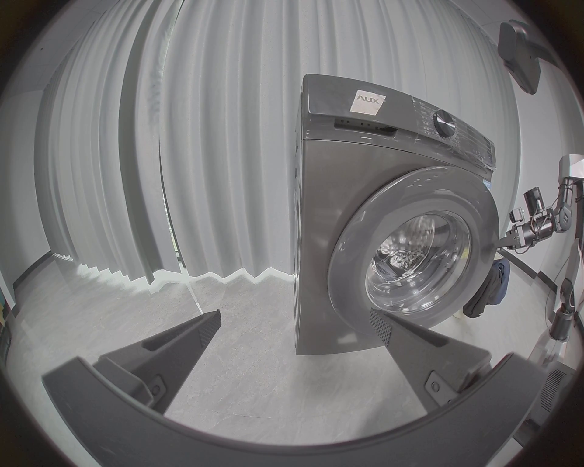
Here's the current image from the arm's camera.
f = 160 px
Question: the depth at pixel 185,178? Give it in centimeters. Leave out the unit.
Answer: 71.8

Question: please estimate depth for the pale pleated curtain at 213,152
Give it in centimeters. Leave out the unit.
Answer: 68.3

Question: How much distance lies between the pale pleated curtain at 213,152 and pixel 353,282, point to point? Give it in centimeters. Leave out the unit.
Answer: 80.7

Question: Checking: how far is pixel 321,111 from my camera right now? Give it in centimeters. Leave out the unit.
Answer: 21.2

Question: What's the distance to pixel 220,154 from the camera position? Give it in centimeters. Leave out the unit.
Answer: 69.6

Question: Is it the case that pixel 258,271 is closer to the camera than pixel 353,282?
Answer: no

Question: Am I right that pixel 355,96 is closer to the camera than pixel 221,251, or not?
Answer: yes

